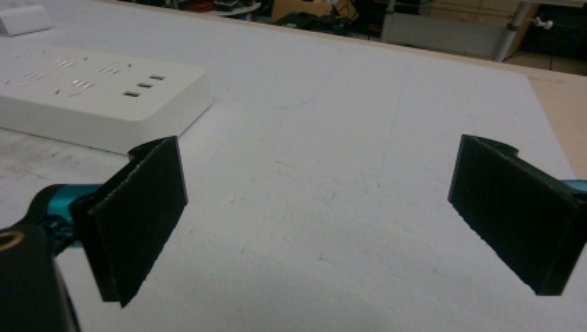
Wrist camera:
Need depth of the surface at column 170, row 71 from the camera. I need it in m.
0.229 metres.
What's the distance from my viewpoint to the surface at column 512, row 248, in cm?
Close to 7.3 centimetres.
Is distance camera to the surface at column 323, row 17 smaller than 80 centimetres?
No
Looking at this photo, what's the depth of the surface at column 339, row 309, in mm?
Somewhere near 125 millimetres.
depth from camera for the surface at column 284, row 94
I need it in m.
It's about 0.271 metres away.
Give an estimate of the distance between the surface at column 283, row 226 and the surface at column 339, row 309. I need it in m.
Straight line: 0.049 metres.
